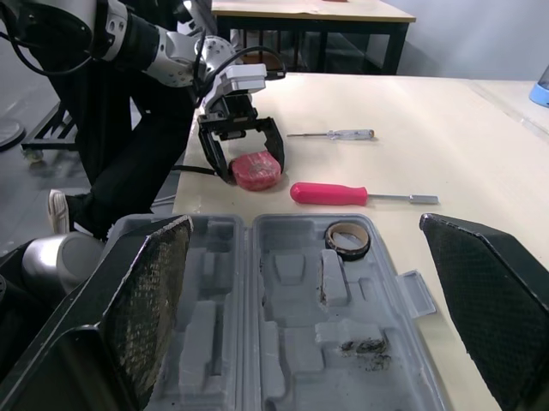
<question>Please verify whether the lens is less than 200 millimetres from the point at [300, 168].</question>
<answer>nope</answer>
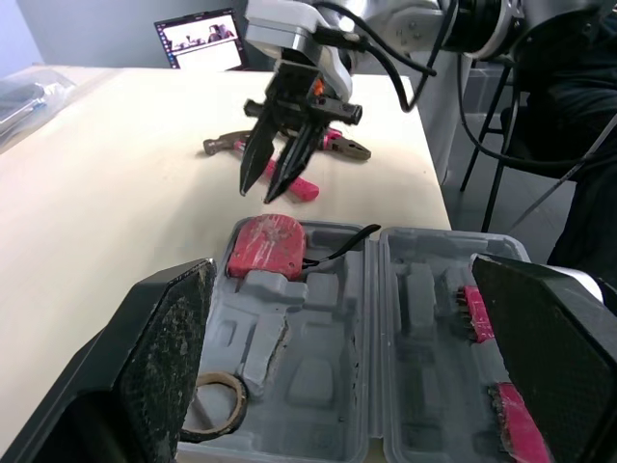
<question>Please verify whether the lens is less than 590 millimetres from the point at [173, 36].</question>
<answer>nope</answer>
